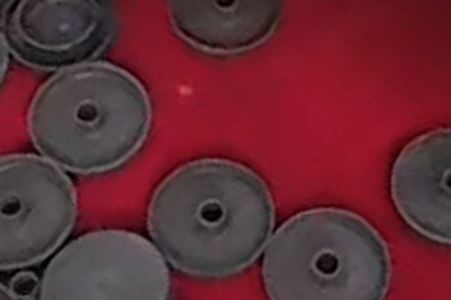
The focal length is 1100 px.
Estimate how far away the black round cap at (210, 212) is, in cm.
30.0
